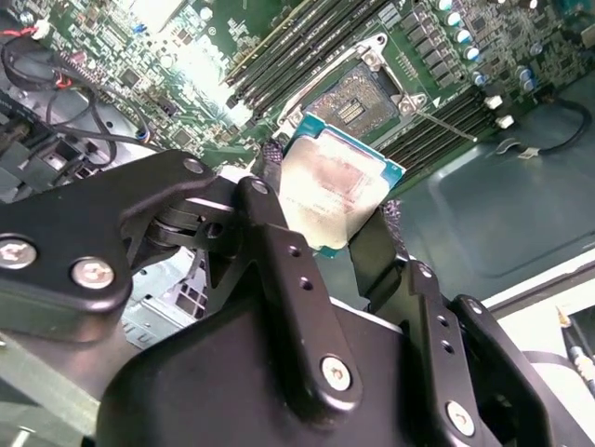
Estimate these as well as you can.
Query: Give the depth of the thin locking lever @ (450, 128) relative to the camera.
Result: roughly 29.6 centimetres
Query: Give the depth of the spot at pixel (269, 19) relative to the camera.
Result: roughly 25.6 centimetres
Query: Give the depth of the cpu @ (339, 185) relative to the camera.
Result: roughly 14.2 centimetres
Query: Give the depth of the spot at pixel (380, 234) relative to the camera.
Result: roughly 14.2 centimetres
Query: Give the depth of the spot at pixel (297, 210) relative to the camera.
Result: roughly 14.9 centimetres
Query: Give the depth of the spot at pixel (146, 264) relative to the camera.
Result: roughly 9.7 centimetres
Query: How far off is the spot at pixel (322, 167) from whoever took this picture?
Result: roughly 13.8 centimetres
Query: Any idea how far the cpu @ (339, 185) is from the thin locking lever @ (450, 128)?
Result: roughly 19.7 centimetres
